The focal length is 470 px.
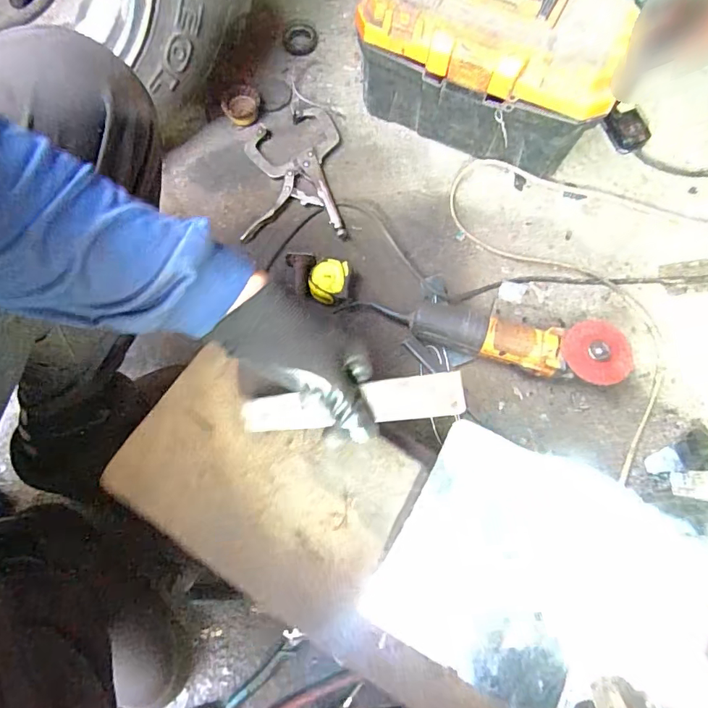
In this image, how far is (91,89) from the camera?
0.34 metres

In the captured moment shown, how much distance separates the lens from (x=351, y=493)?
0.38 m

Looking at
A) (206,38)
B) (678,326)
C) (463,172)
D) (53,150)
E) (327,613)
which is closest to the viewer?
(53,150)

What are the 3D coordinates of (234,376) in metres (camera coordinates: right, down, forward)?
(-0.104, 0.020, 0.399)

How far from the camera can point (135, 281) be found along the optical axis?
30.1 centimetres

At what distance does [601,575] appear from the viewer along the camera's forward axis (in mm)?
365

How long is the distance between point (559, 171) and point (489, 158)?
0.12m

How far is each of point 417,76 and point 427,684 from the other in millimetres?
765

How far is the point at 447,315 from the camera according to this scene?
682 millimetres

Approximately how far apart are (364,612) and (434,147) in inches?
30.27

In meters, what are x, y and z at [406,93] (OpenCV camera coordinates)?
(0.085, -0.431, 0.773)

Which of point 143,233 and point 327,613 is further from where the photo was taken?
point 327,613

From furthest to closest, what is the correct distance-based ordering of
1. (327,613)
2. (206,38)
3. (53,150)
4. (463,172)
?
(463,172) → (206,38) → (327,613) → (53,150)

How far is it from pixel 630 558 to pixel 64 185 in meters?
0.47

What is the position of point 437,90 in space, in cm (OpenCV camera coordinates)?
(12.7, -40.5, 72.3)

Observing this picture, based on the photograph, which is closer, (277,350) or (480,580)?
(277,350)

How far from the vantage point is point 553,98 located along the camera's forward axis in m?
0.66

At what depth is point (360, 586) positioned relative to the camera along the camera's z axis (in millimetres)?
357

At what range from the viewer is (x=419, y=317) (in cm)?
68.3

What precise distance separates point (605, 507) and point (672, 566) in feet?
0.20

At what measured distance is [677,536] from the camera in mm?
380

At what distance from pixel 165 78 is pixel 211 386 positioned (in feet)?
1.77

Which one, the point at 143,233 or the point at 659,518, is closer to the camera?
the point at 143,233
